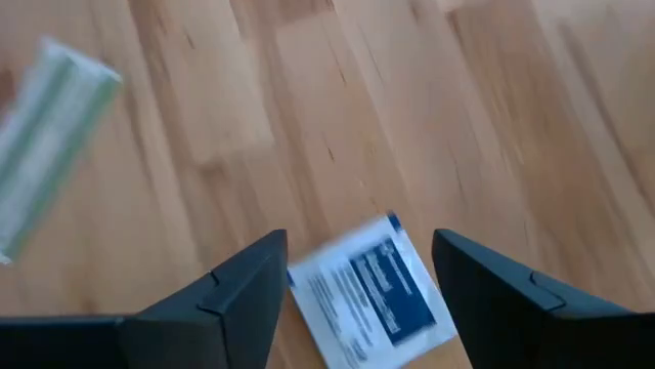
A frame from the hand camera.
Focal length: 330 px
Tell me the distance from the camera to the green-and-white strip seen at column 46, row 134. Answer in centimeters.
Approximately 14.2 centimeters.
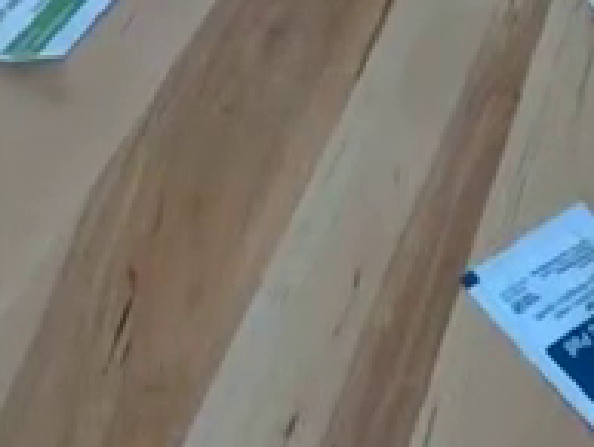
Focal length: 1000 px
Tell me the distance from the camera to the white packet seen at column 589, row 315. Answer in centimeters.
Approximately 24.5 centimeters.
